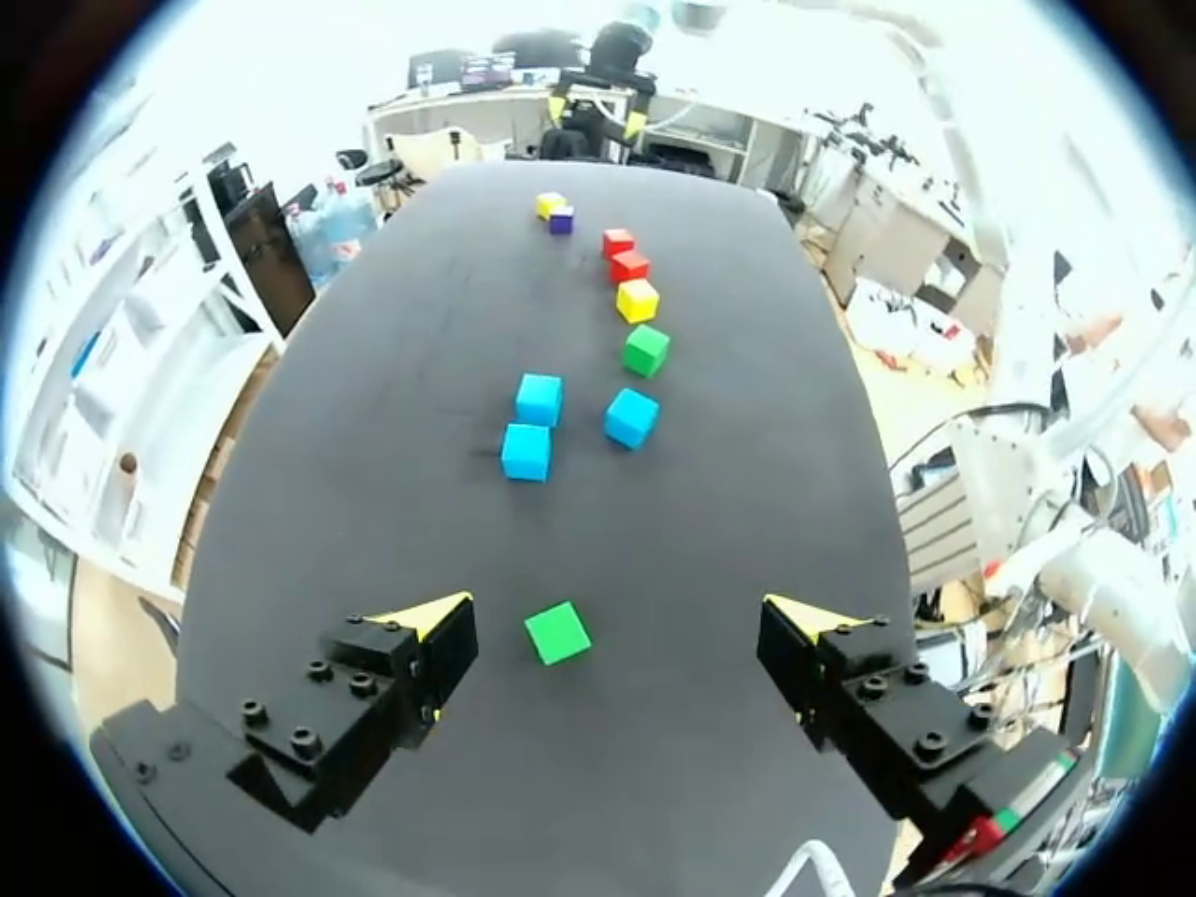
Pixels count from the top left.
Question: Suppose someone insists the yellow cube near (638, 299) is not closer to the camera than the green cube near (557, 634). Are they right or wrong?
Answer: Right

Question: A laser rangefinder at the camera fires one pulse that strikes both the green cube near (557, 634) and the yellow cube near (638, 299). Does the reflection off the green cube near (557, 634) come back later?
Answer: No

